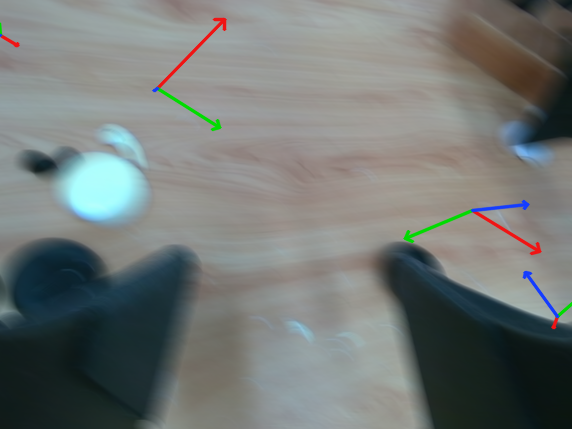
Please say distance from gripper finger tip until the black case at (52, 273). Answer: 14.8 cm
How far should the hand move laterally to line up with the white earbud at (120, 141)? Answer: Left 12.9 cm
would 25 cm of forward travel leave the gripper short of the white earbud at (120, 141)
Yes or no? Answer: No
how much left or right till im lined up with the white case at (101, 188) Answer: Left 12.7 cm
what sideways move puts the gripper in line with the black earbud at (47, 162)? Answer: Left 16.7 cm
